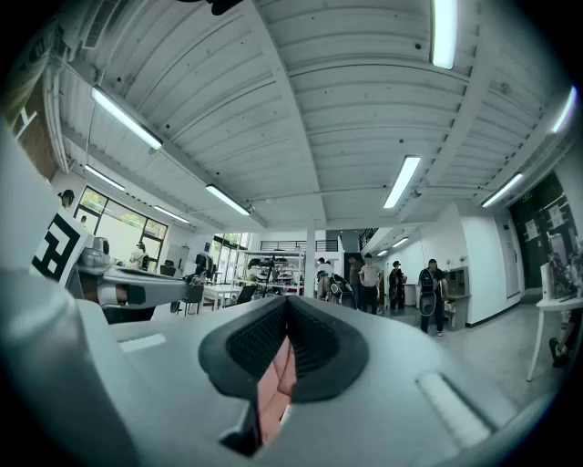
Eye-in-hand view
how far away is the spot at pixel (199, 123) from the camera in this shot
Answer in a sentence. I'd say 1.41 m.
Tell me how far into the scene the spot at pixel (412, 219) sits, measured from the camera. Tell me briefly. 3.10 m or so.
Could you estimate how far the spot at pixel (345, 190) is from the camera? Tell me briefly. 2.51 m.
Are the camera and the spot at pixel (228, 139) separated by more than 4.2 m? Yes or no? no
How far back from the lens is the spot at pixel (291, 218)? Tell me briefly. Close to 4.07 m.
